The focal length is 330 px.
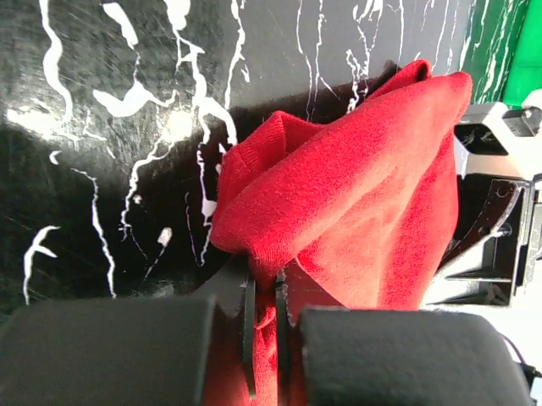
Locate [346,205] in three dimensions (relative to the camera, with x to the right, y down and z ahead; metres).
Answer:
(0.029, 0.000, 0.129)

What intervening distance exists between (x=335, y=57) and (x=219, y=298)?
0.447ft

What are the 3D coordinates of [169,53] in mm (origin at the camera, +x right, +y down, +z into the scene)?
(-33, -48, 104)

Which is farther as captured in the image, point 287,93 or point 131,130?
point 287,93

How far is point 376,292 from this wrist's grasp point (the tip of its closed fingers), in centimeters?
8.7

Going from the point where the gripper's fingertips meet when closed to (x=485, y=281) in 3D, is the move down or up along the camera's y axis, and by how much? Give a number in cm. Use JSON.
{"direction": "down", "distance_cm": 4.0}

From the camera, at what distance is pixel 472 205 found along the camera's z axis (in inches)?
10.90

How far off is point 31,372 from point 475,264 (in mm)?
292

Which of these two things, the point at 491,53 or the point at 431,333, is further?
the point at 491,53

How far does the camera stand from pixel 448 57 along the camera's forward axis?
27.8 centimetres

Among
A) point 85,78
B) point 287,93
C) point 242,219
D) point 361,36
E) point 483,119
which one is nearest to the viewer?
point 85,78

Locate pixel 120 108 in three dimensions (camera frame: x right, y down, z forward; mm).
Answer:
(-45, -29, 98)

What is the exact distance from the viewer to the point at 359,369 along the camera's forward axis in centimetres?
3.9

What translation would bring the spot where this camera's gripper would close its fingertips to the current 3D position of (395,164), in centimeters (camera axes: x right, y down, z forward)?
(6.0, -3.9, 0.7)

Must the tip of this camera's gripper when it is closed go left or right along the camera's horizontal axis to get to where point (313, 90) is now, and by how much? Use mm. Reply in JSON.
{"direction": "right", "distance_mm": 22}

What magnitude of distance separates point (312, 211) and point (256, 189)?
0.071 ft

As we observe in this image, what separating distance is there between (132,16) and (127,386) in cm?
9.9

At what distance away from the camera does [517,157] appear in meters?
0.262

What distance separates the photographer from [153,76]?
4.03 inches

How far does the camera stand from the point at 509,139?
257mm

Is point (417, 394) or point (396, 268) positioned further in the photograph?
point (396, 268)

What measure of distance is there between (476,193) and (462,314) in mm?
289

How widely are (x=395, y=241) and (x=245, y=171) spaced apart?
11.9 cm

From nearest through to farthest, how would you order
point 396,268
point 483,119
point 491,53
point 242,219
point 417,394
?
1. point 417,394
2. point 242,219
3. point 396,268
4. point 483,119
5. point 491,53

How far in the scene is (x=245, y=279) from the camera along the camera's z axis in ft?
0.320

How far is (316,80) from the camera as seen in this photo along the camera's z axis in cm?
15.9

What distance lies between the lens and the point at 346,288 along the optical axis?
0.567ft
